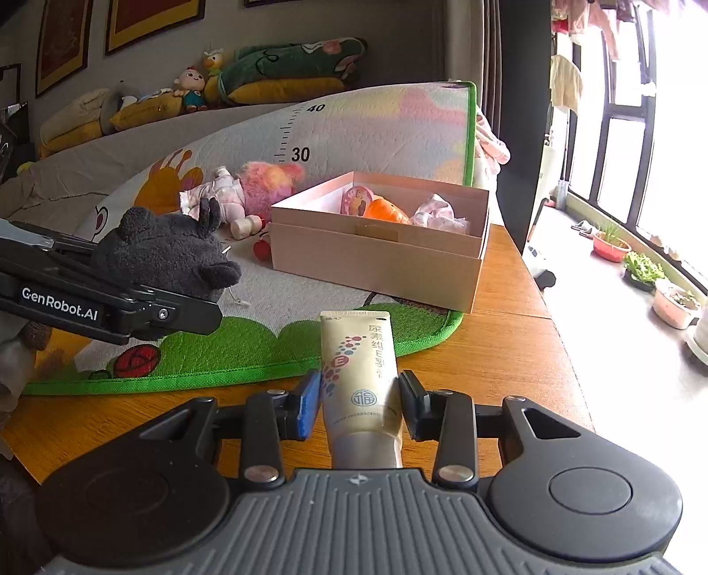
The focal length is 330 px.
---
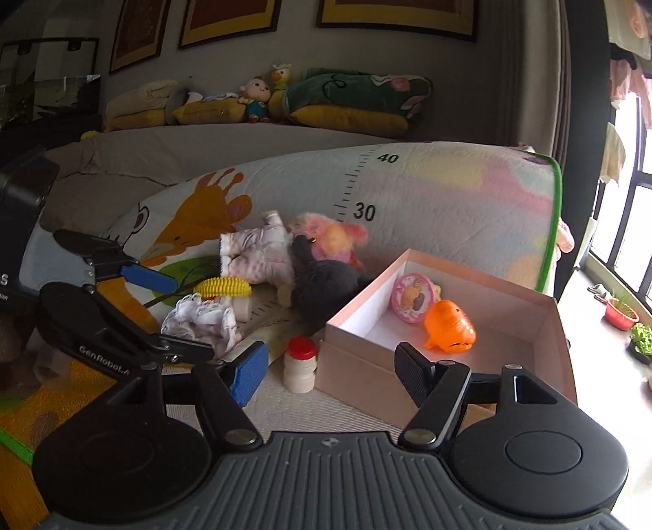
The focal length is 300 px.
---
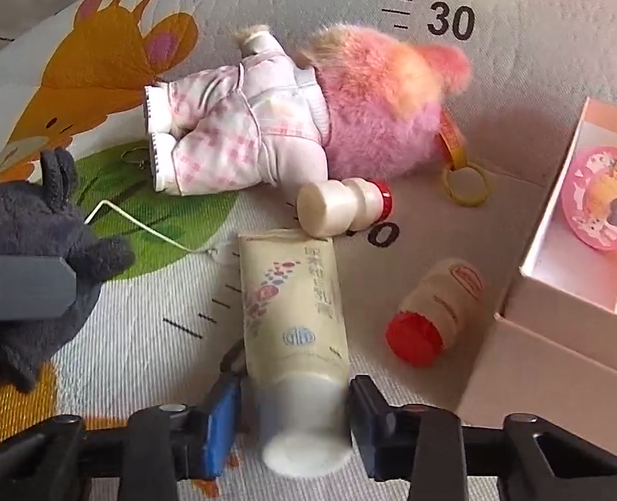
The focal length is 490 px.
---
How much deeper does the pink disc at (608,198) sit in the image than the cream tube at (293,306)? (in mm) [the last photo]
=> 66 millimeters.
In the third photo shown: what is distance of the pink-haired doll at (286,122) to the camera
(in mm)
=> 236 millimeters.
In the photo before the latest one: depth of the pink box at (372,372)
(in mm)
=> 203 millimeters.
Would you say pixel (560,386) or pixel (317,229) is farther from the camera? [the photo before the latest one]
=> Pixel (317,229).
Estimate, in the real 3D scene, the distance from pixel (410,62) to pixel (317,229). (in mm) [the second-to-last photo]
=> 1067 millimeters.
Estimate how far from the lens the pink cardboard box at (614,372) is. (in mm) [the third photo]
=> 109 millimeters.
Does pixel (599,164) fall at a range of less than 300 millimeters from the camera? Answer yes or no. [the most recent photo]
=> Yes.
